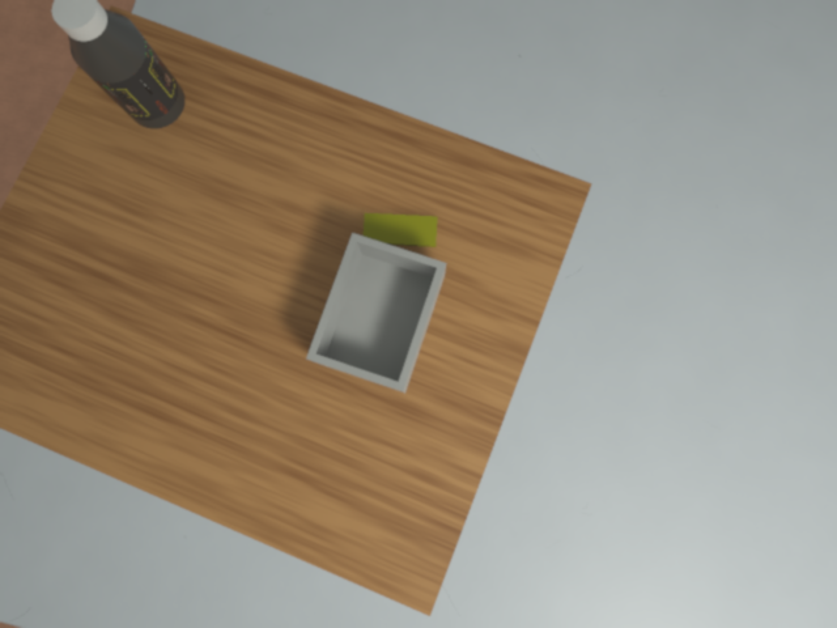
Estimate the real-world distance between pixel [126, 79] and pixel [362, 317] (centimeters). around 25 centimetres
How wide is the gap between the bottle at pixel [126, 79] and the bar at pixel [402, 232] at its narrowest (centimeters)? around 19 centimetres
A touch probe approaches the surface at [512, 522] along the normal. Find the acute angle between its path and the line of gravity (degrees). around 0°
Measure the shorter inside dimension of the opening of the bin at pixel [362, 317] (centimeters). around 6 centimetres
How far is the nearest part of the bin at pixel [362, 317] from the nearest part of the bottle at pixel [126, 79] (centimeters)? around 20 centimetres
